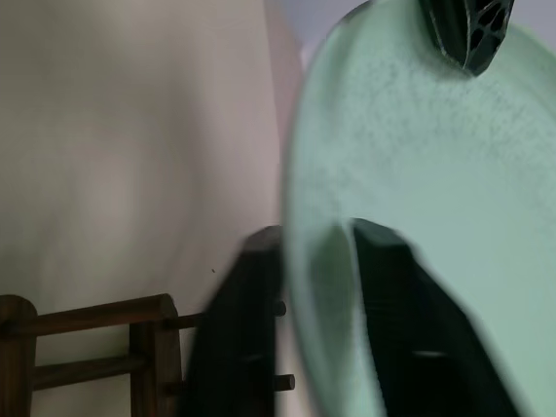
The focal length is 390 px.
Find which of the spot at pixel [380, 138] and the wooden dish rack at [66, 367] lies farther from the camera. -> the wooden dish rack at [66, 367]
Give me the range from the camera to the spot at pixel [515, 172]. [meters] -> 0.161 m
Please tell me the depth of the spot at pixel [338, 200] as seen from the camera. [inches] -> 4.1 in
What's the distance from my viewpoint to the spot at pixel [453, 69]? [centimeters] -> 14.5 cm
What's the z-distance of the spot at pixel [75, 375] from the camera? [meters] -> 0.178 m
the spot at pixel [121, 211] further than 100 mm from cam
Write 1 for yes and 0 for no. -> 1
